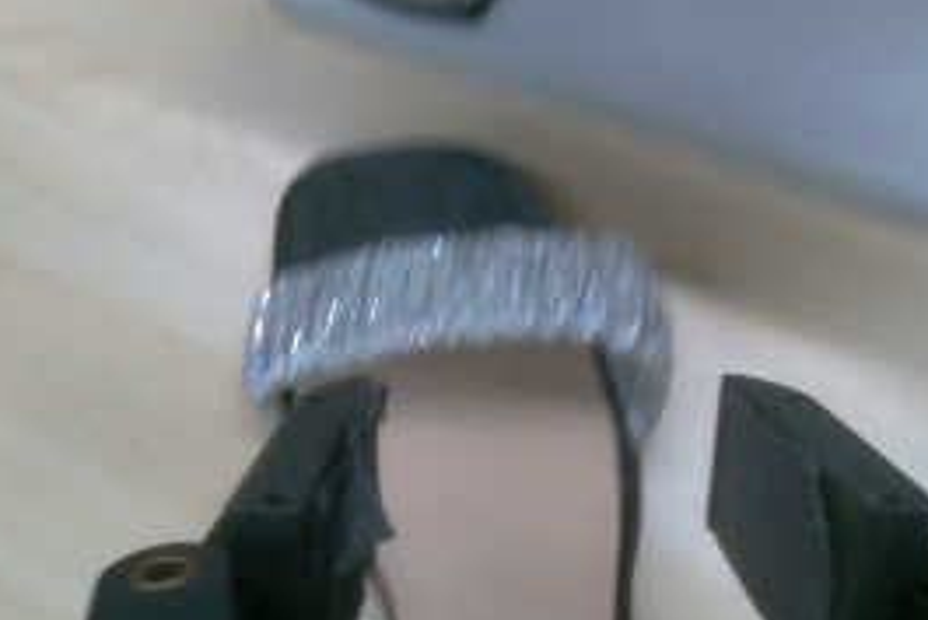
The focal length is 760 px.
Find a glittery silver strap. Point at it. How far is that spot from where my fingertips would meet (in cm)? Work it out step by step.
Where the fingertips would meet: at (538, 440), depth ~ 11.2 cm
Glittery silver strap: at (393, 299), depth ~ 16.5 cm
Forward = object depth - fingertip depth = 16.5 - 11.2 = 5.3 cm
Right of the fingertips ~ -2.7 cm
Down from the fingertips ~ -2.6 cm
Straight-line distance = sqrt(forward**2 + right**2 + down**2) = sqrt(5.3**2 + (-2.7)**2 + (-2.6)**2) = 6.5 cm
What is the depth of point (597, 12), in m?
0.220
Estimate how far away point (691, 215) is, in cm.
20.9
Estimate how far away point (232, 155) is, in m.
0.233
